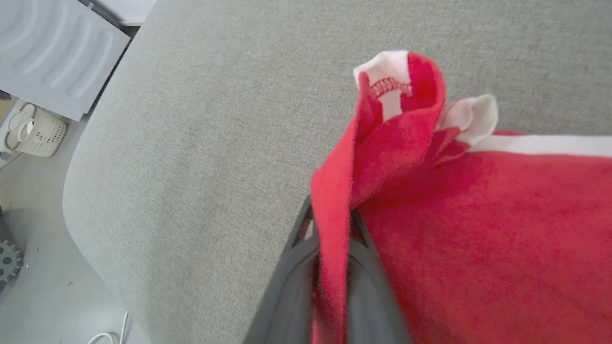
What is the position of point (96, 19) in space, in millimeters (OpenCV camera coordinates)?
(-951, -691, 1437)

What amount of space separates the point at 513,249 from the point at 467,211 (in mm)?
23

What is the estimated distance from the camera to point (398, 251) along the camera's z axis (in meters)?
0.137

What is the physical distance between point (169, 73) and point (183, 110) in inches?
3.36

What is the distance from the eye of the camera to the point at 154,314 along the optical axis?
0.263 m

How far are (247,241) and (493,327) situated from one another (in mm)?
158

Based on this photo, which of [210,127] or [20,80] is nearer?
[210,127]

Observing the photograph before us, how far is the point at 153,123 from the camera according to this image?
0.352 meters

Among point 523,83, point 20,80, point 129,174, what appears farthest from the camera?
point 20,80

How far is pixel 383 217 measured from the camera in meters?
0.142

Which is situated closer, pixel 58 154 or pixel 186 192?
pixel 186 192

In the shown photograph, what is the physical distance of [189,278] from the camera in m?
0.245

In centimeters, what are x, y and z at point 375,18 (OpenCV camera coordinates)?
(5.0, -11.0, 21.7)

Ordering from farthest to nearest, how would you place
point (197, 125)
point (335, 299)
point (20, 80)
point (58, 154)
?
point (58, 154) → point (20, 80) → point (197, 125) → point (335, 299)

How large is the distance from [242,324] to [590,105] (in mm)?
229

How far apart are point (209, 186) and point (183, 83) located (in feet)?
0.480

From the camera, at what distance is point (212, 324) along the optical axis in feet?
0.709

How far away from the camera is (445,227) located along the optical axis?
0.130 metres

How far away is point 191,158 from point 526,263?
10.33 inches

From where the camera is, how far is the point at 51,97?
4.538 feet

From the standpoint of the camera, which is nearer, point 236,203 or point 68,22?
point 236,203

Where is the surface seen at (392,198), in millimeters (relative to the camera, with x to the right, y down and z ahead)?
(41, 13, 140)

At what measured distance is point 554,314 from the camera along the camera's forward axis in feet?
0.328
